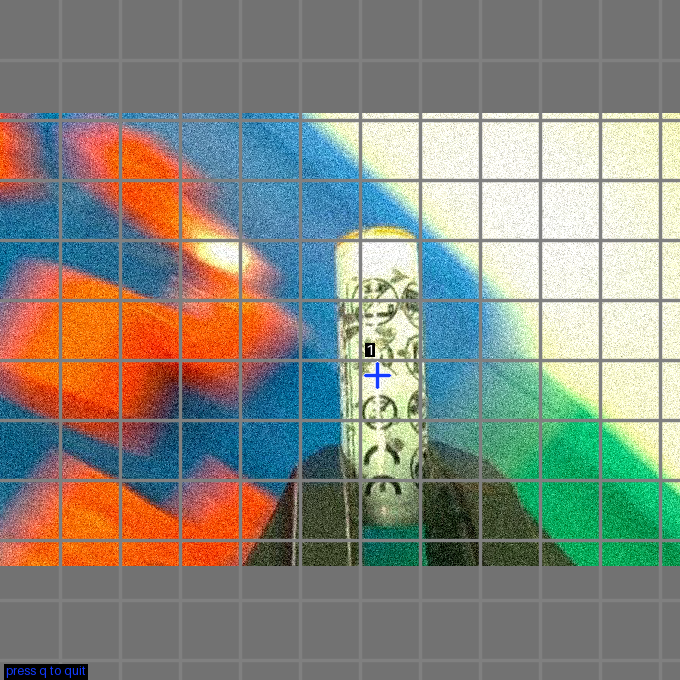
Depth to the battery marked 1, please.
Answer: 95 millimetres.
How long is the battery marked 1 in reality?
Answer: 49 millimetres.
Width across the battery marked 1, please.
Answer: 14 millimetres.
